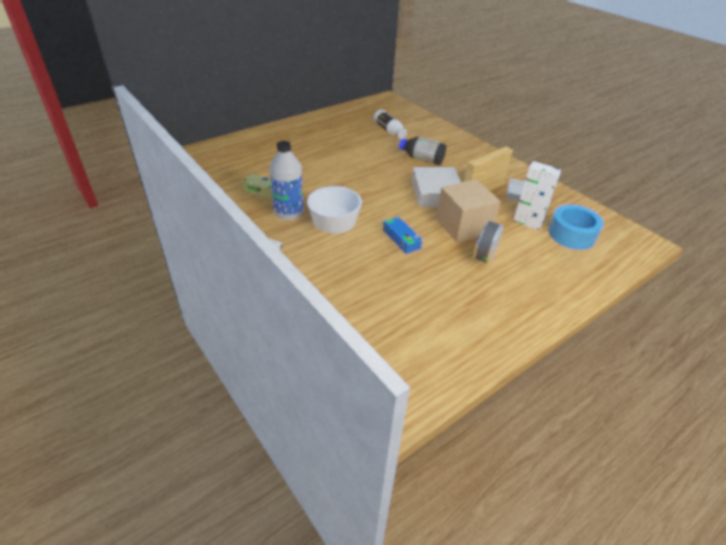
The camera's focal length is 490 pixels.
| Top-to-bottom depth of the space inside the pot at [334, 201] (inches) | 1.9 |
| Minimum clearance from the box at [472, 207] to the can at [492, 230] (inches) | 1.1 |
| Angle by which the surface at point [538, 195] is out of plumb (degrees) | 0 |
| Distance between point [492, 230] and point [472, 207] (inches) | 3.0 |
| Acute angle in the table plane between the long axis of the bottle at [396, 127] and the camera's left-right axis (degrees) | 61 |
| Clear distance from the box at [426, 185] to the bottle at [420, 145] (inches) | 2.2 |
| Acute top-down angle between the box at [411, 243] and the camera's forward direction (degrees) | 32 |
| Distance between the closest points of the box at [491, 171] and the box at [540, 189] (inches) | 4.4 |
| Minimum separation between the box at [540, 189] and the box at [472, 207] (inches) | 2.9 |
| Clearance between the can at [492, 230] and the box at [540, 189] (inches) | 4.7 |
